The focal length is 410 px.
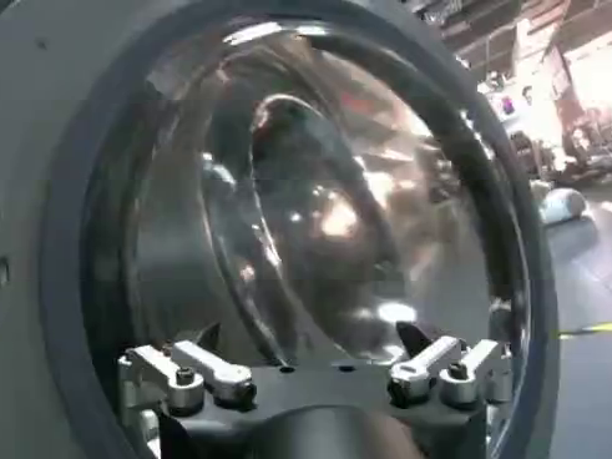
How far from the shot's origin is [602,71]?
16.745 ft

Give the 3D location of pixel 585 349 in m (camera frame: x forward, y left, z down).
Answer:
(1.335, -0.896, 0.387)

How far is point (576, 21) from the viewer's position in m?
5.32

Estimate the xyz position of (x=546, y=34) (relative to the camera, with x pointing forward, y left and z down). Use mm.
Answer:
(5488, -3150, -2555)

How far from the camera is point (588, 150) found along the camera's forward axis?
5.11m

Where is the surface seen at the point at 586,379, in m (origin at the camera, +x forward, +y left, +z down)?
(1.155, -0.780, 0.418)

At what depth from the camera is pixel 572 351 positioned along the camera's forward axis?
135.7cm

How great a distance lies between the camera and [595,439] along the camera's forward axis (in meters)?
0.91

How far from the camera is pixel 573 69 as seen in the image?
17.288ft

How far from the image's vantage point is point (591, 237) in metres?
3.01

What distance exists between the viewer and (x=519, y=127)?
13.139 ft

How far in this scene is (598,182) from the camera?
5038 millimetres
